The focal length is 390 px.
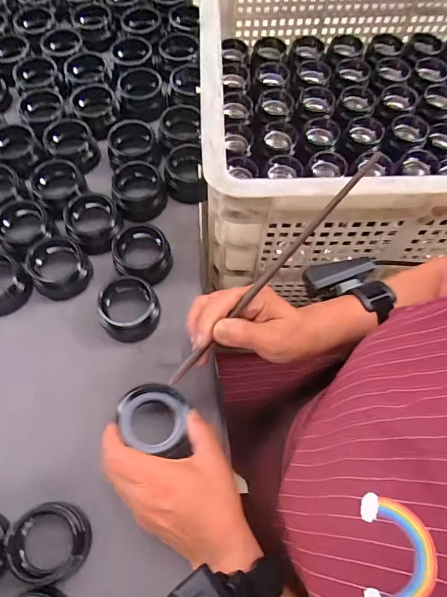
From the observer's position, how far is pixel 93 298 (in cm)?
45.8

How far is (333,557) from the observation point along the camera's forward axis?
0.223 meters

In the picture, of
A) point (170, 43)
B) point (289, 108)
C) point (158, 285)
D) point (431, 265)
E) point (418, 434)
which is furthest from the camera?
point (289, 108)

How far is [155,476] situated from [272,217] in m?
0.282

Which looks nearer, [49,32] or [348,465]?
[348,465]

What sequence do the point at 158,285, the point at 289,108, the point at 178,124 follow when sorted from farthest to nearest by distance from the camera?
1. the point at 289,108
2. the point at 178,124
3. the point at 158,285

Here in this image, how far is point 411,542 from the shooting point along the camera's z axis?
0.196m

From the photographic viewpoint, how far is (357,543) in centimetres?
21.3

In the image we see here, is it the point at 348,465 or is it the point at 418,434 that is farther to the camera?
the point at 348,465

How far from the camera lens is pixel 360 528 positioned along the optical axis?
21.7 cm

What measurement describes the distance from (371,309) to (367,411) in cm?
15.2

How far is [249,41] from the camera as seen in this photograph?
83.2cm

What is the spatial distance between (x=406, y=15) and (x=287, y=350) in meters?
0.742

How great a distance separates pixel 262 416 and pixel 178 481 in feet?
0.733

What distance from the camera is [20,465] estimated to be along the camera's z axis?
36.2 centimetres

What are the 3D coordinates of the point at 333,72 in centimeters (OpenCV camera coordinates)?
(19.4, -39.0, 78.5)

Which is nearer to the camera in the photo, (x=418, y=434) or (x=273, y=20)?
(x=418, y=434)

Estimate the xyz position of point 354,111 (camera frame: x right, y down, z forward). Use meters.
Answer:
(0.226, -0.314, 0.757)

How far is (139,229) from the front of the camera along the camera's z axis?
47.6cm

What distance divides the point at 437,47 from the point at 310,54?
0.740 ft

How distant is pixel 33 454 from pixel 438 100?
0.829m

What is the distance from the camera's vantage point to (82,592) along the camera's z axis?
0.308 meters

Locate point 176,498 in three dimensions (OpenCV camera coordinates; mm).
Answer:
(-37, 156, 283)
